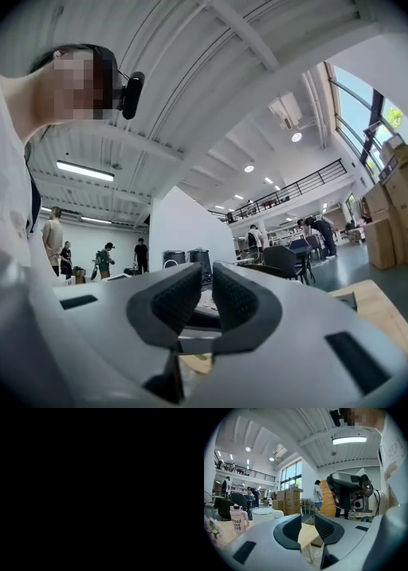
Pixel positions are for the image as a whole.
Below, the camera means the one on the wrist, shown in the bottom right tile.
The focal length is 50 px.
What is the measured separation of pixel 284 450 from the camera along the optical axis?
3.689m

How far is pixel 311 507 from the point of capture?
2904 millimetres

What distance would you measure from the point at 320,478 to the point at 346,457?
194.0 centimetres

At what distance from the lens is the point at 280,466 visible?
5368mm

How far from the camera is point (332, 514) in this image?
2261mm

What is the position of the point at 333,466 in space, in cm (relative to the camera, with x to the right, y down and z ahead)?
(162.9, -142.3, 256.4)

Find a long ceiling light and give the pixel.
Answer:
[349, 440]

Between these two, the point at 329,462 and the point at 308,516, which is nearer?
the point at 308,516

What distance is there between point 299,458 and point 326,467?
9.866ft

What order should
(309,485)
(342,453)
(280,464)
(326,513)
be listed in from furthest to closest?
(280,464), (309,485), (326,513), (342,453)

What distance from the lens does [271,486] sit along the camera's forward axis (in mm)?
5800

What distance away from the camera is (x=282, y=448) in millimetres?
3446

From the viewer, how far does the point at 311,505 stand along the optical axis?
114.31 inches

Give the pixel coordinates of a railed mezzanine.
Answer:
(245, 473)

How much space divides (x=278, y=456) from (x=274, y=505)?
207.17 inches

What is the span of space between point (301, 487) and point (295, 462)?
3083mm

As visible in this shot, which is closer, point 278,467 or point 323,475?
point 323,475

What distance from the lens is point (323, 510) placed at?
2534mm

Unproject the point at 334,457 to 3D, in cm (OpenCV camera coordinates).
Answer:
(142.8, -166.7, 202.2)
